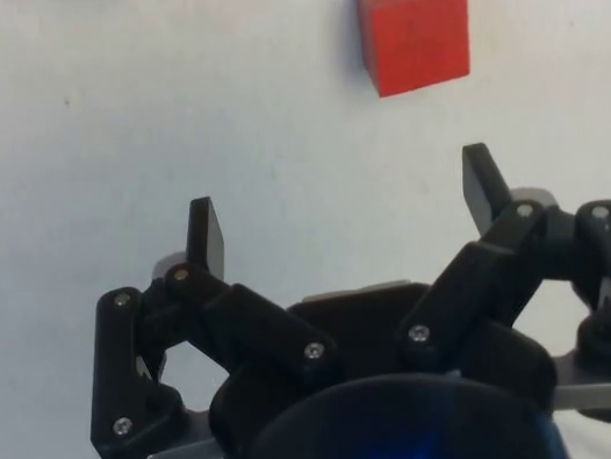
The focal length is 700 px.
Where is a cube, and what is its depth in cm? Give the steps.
Pixel: (415, 41)
Edge pixels: (361, 46), (468, 42)
Size in the image = √((468 - 361)² + (46 - 42)²) = 107 px
Actual size ≈ 5.8 cm
Distance = focal length × actual size / size in the image = 700 × 5.8 / 107 = 37.9 cm
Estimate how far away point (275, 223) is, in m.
0.489
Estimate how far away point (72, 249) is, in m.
0.492
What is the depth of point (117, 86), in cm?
42.2
